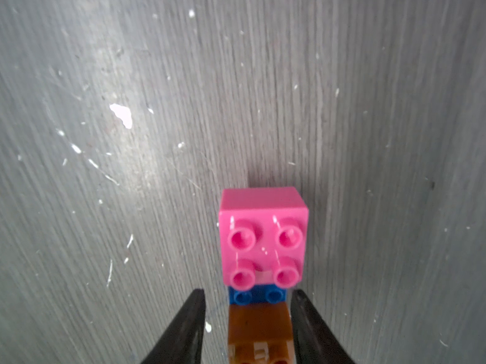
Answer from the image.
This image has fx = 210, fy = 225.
**Question:** Identify the one nearer the gripper fingertips: the orange brick seen at (258, 330) or the pink brick seen at (263, 238).
**Answer:** It would be the orange brick.

